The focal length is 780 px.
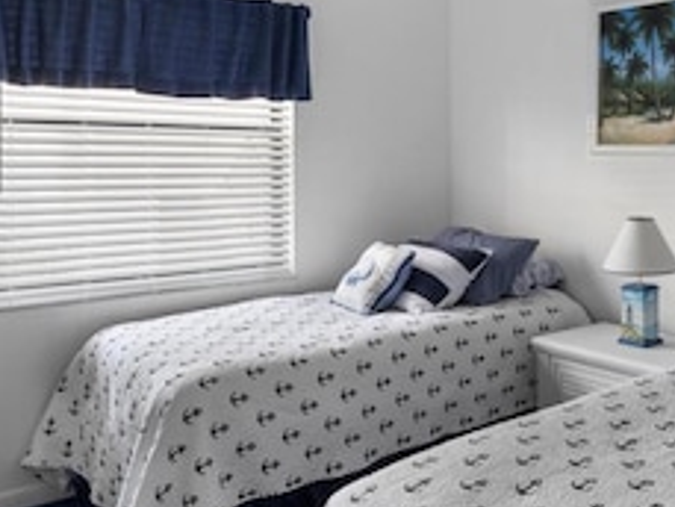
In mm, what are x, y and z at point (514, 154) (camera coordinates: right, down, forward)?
(917, -510, 3837)

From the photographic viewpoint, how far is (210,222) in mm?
3680

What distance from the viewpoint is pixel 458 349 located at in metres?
3.07

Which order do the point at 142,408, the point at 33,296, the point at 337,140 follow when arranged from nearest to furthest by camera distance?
the point at 142,408 → the point at 33,296 → the point at 337,140

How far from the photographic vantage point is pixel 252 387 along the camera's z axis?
2.63m

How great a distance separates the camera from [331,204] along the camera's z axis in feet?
12.9

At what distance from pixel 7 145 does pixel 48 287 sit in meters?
0.57

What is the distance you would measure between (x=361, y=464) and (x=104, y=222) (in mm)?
1482

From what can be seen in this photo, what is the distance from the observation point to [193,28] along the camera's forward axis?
345cm

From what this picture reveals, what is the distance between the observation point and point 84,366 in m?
3.24

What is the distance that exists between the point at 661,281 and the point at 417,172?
1.49 meters

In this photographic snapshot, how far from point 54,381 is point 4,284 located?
43cm

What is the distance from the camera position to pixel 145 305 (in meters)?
3.52

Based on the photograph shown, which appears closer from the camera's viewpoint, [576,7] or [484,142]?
[576,7]

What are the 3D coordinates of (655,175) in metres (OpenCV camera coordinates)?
(1.37, -0.34, 3.13)

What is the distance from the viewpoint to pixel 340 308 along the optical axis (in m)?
3.45

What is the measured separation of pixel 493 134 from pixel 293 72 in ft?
3.56

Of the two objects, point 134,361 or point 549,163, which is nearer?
point 134,361

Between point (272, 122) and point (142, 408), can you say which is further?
point (272, 122)

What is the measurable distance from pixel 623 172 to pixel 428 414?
135 cm

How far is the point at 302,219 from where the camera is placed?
12.7ft

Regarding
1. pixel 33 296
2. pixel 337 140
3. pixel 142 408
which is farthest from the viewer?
pixel 337 140

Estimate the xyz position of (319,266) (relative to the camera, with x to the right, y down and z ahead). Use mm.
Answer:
(-52, 48, 3950)
